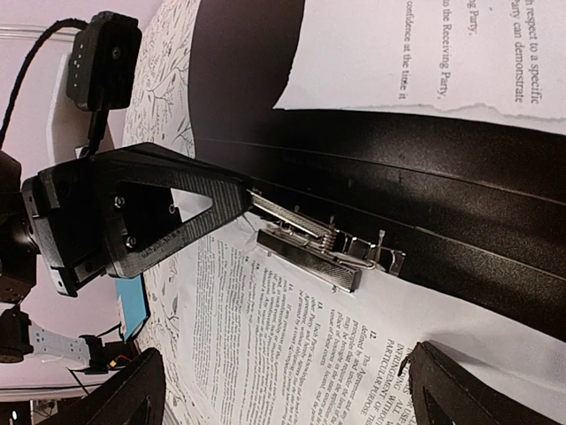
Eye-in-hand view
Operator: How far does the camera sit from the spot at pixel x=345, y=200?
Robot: 12.7 cm
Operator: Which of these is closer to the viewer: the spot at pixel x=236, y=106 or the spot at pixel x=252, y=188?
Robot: the spot at pixel x=252, y=188
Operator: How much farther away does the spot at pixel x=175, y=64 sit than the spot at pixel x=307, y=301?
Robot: 19.3 cm
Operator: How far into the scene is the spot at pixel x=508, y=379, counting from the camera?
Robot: 6.9 cm
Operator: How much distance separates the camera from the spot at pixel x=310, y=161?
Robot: 14.3 cm
